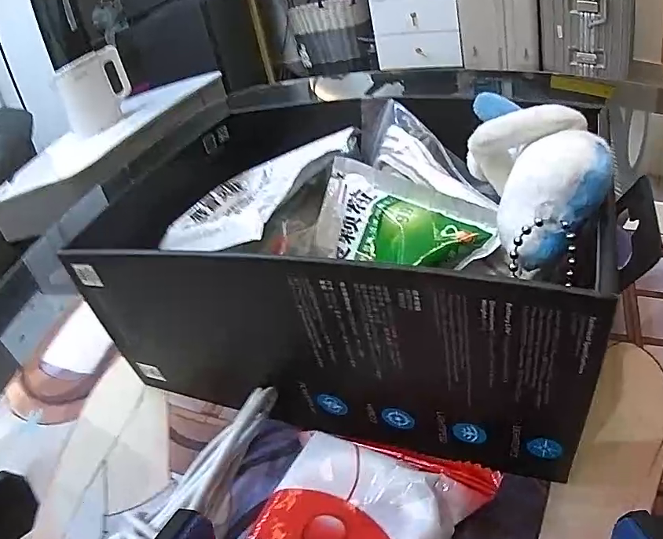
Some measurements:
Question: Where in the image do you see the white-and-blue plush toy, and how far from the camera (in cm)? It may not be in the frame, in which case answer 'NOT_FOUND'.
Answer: (539, 168), 10.6 cm

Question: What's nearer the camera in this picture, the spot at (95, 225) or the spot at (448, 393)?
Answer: spot at (448, 393)

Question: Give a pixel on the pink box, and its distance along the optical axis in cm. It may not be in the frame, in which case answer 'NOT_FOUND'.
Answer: NOT_FOUND

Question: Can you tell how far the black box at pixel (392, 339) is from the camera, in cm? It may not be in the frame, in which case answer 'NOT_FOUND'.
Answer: 11.2

